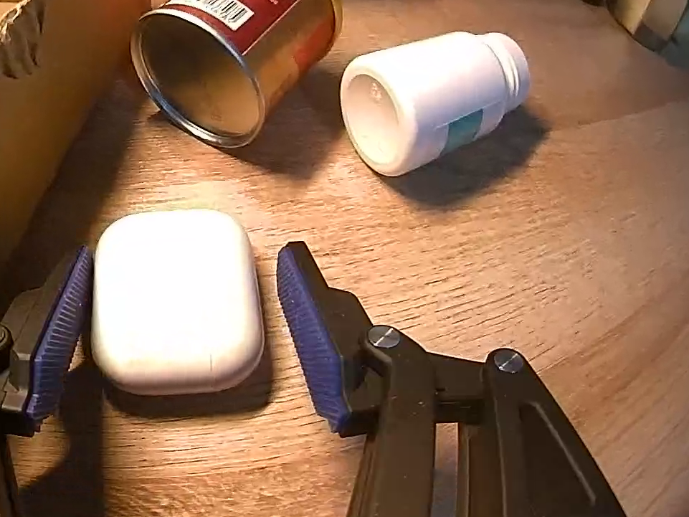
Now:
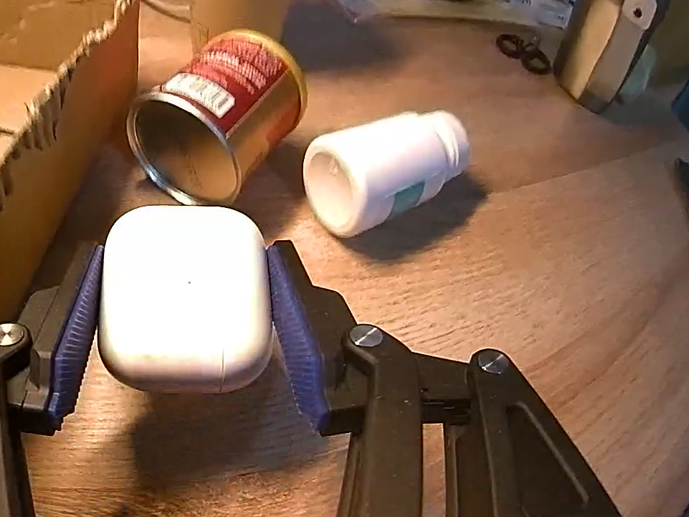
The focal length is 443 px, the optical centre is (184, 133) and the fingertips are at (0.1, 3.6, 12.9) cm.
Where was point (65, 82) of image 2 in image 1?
out of view
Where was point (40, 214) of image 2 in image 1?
[26, 154]
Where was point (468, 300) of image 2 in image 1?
[531, 255]
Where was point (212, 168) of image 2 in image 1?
[231, 96]
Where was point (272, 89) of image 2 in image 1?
[299, 1]
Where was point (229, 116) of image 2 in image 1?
[246, 31]
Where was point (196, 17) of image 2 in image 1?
out of view
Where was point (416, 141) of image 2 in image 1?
[471, 62]
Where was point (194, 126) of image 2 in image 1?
[208, 46]
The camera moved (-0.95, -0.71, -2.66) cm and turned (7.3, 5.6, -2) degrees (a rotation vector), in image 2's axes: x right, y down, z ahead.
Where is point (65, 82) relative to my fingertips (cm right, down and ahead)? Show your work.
Same point in image 1: out of view, so can't triangulate
Estimated depth ≈ 13.7 cm
Right of the camera = (x - centre x) × depth / focal length = (65 - 184) × 13.7 / 443 = -3.7 cm
Down from the camera = (y - centre y) × depth / focal length = (82 - 133) × 13.7 / 443 = -1.6 cm
Offset = (right, down, depth) - fingertips = (-3.7, -1.6, 13.7) - (0.1, 3.6, 12.9) = (-3.8, -5.2, 0.8) cm
Would closing now pinch that exact spot? no
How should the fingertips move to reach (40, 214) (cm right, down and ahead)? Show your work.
Same point in image 1: (26, 154)
Lens distortion: small
Corrected for the turn = (26, 154) rotated by (-7.3, -5.6, 2) degrees = (-29, 207)
Parallax in x = -29 - 40 = -69 px
Pixels from centre = -29 - 184 = -213 px
Depth = (focal length × move right - pixels from centre × move ahead) / parallax = (443 × (-0.95) - (-213) × (-2.66)) / (-69) = (-420.85 - 566.58) / (-69) = -987.43 / (-69) = 14.3 cm
Right of the camera ≈ -4.9 cm
Down from the camera ≈ 2.7 cm
Offset = (right, down, depth) - fingertips = (-4.9, 2.7, 14.3) - (0.1, 3.6, 12.9) = (-5.0, -0.9, 1.4) cm
Would closing now pinch that exact spot? no
